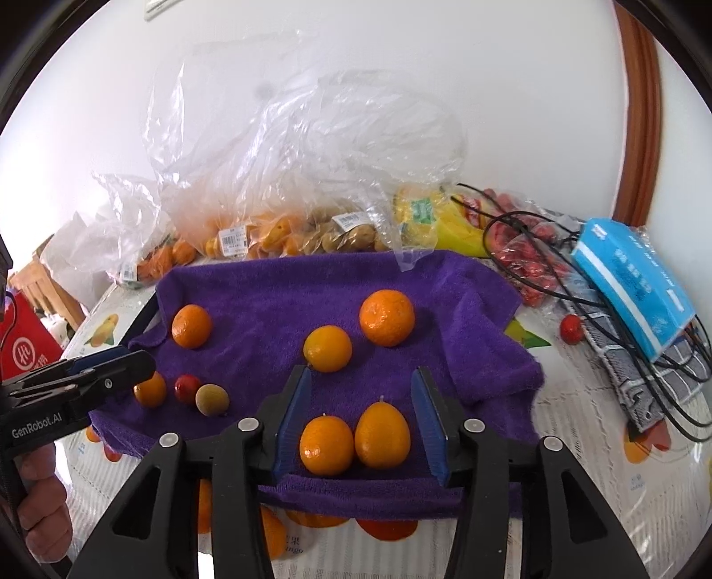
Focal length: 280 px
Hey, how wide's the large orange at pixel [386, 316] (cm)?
That'd be about 4.2 cm.
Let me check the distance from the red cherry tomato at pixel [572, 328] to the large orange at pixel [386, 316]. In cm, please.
Approximately 17.0 cm.
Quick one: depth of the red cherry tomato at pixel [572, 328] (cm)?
Roughly 19.0 cm from the viewpoint.
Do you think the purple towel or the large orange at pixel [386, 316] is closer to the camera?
The large orange.
